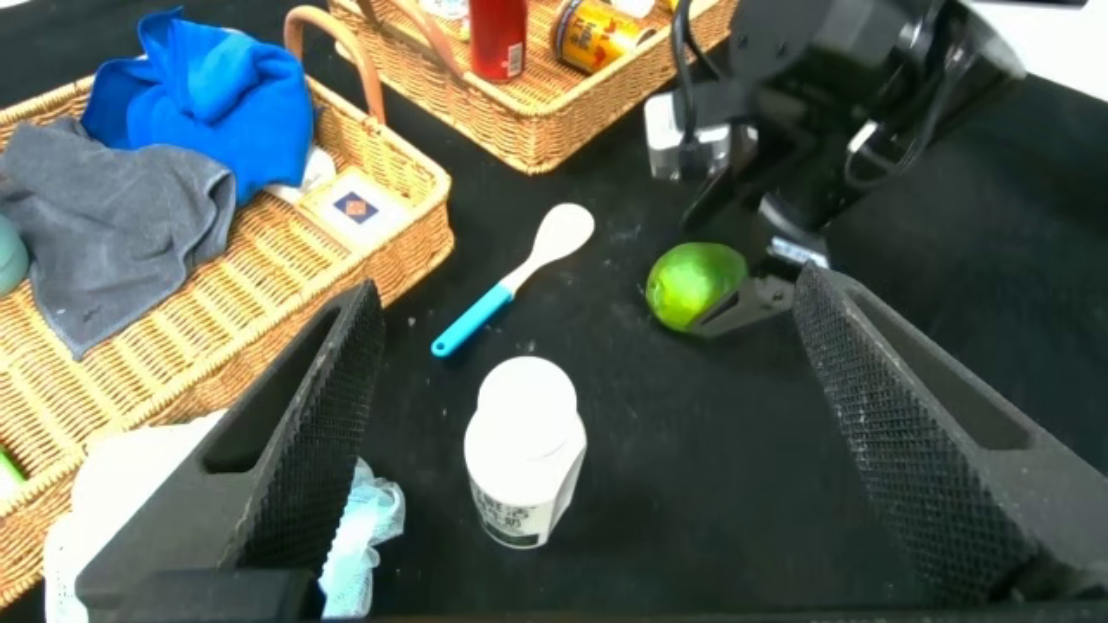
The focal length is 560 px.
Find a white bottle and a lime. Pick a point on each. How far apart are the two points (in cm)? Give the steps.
White bottle: pixel (525, 433), depth ≈ 22.2 cm
Lime: pixel (698, 274), depth ≈ 38.3 cm
Difference across the image ≈ 13.5 cm
Depth difference = 38.3 - 22.2 = 16.1 cm
Distance = sqrt(difference across the image^2 + depth difference^2) = sqrt(13.5^2 + 16.1^2) = 21.0 cm
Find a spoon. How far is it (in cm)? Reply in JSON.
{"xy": [566, 225], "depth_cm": 46.9}
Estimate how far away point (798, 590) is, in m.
0.324
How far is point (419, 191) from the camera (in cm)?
43.6
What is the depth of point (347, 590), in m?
0.264
